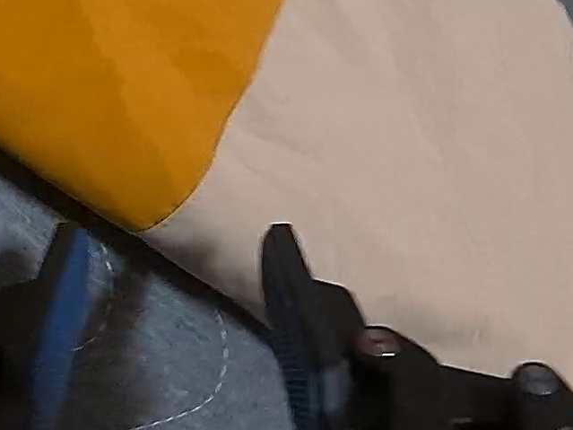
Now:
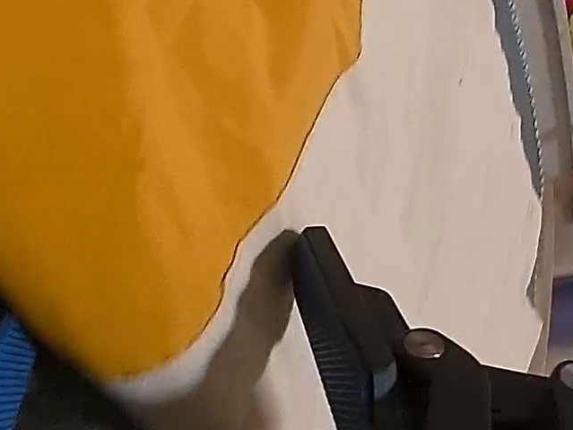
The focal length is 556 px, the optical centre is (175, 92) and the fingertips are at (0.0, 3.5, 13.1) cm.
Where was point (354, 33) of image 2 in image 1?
out of view
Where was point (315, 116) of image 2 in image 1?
[272, 19]
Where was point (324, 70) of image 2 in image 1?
out of view
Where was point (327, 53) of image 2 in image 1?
out of view
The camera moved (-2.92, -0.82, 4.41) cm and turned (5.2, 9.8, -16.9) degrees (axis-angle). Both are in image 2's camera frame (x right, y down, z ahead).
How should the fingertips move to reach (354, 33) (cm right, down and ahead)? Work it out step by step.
In image 1: out of view, so can't triangulate
Depth by eye ≈ 16.0 cm
Right of the camera ≈ 5.4 cm
Down from the camera ≈ -1.8 cm
From the fingertips = (right, down, depth) − fingertips = (5.4, -1.8, 16.0) − (0.0, 3.5, 13.1) = (5.4, -5.3, 2.9) cm
Is that point where the fingertips would close? no
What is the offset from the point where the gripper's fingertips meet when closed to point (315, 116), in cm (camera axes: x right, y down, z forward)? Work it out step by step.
In image 1: (272, 19)
Lens distortion: small
With the camera's turn undone = (272, 19) rotated by (-5.2, -9.8, 16.9) degrees = (186, 87)
Parallax in x = 186 − 315 = -129 px
Pixels from centre = 186 − 175 = 11 px
Depth = (focal length × move right − pixels from centre × move ahead) ÷ parallax = (556 × (-2.92) − 11 × 4.41) ÷ (-129) = (-1623.52 − 48.51) ÷ (-129) = -1672.03 ÷ (-129) = 13.0 cm
Right of the camera = (x − centre x) × depth ÷ focal length = (315 − 175) × 13.0 ÷ 556 = 3.3 cm
Down from the camera = (y − centre y) × depth ÷ focal length = (116 − 92) × 13.0 ÷ 556 = 0.6 cm
From the fingertips = (right, down, depth) − fingertips = (3.3, 0.6, 13.0) − (0.0, 3.5, 13.1) = (3.3, -2.9, -0.1) cm
Is that point where the fingertips would close? no
